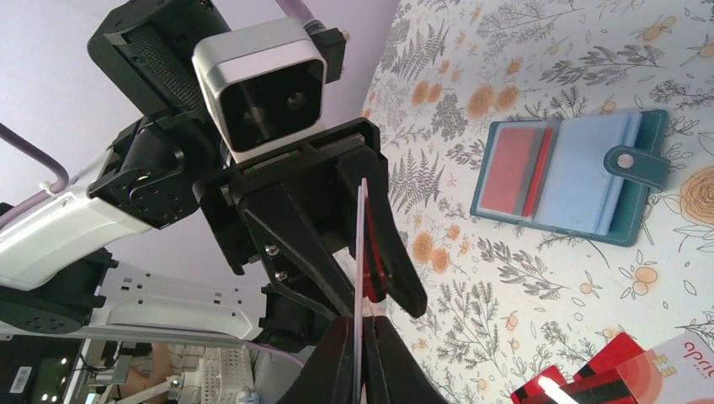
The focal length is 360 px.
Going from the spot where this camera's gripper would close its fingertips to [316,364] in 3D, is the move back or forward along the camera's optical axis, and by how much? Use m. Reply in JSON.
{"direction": "back", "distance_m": 0.030}

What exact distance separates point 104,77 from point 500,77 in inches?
25.16

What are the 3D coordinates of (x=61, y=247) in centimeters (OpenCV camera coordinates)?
(-26.1, 3.7, 31.3)

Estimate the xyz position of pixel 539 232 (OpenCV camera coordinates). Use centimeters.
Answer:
(16.5, 2.5, 32.9)

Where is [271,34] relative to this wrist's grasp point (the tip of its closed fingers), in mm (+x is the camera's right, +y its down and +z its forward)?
(-34, -96, 36)

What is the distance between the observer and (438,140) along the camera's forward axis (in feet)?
1.634

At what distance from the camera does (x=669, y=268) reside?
9.39 inches

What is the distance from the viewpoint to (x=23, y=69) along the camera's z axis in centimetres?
57.5

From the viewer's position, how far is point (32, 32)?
1.855 ft

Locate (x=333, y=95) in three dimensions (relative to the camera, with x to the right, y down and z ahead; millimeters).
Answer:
(-55, -234, 772)

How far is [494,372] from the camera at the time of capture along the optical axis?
33.3 centimetres

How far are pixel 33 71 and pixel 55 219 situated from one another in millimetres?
469

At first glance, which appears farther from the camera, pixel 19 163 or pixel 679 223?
pixel 19 163

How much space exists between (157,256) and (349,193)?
0.716m

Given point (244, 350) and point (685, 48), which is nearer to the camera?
point (685, 48)

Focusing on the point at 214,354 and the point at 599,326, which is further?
the point at 214,354

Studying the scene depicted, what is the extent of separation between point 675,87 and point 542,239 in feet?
0.486

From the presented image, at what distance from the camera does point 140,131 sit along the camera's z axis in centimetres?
25.9

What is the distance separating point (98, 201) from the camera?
26.5 centimetres

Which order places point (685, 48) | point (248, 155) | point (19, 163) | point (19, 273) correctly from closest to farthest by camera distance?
point (248, 155)
point (685, 48)
point (19, 273)
point (19, 163)

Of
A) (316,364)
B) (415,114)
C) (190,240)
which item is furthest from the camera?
(190,240)

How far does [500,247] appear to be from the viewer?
0.363m

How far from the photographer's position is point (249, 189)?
0.535 feet

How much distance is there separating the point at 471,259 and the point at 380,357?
34.8cm

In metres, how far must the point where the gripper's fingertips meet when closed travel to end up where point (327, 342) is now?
0.023

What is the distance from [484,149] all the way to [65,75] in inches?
26.67

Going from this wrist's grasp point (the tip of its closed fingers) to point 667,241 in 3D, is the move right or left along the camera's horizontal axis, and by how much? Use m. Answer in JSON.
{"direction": "right", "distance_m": 0.208}
